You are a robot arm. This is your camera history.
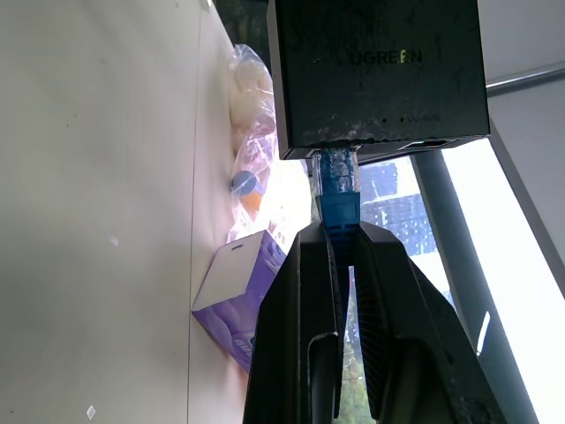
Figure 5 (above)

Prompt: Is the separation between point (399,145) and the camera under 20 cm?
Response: Yep

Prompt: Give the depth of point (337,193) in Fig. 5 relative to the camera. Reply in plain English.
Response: It's about 9 cm away.

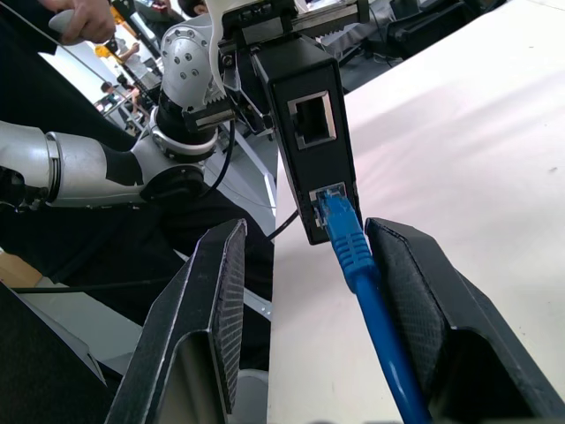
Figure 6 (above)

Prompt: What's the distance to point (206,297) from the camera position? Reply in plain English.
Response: It's 6 cm away.

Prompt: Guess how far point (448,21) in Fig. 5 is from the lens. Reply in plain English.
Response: Roughly 8 cm.

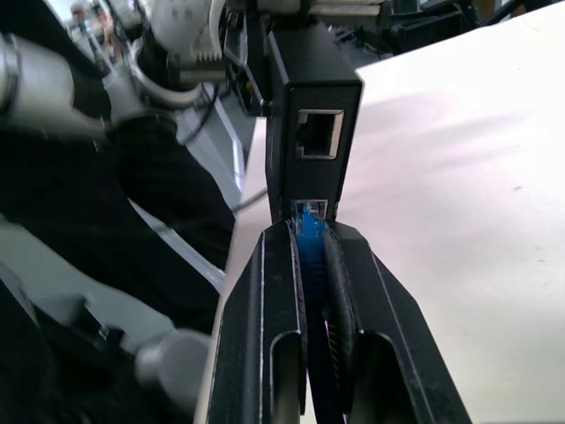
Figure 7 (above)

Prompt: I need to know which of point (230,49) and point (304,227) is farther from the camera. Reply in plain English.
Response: My answer is point (230,49).

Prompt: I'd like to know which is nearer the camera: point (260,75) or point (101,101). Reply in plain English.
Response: Point (260,75) is nearer the lens.

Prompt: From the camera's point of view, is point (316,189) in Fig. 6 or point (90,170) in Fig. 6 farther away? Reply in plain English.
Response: It's point (90,170) in Fig. 6.

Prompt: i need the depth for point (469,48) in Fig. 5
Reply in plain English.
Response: Around 8 cm.

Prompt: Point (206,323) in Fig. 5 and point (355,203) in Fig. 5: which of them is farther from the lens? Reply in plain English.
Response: My answer is point (206,323) in Fig. 5.

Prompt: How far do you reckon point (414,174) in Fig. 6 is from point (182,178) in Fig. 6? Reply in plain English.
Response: I'd say 22 cm.

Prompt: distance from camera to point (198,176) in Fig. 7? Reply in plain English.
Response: Roughly 88 cm.

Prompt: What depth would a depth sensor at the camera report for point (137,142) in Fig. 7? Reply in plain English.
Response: Estimated at 31 cm.

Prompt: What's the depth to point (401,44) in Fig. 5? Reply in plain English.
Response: It's 8 cm away.

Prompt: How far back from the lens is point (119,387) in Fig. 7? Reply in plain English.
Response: Depth: 38 cm.

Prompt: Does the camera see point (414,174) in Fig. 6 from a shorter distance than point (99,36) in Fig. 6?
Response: Yep

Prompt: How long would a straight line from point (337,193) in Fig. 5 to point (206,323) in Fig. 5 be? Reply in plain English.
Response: About 24 cm apart.

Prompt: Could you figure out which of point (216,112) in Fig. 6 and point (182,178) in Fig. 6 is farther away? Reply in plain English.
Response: Point (182,178) in Fig. 6 is further.

